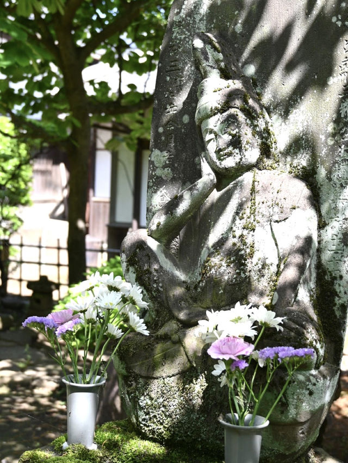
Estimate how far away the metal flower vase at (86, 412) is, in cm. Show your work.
Endpoints: (91, 378), (88, 448)
Real span ≈ 29.1 cm
Span in pixels = √((91 − 88)² + (448 − 378)²) = 70 px
Focal length ≈ 550 px
Distance from the camera = focal length × real span ÷ span in pixels = 550 × 29.1 ÷ 70 = 228.6 cm
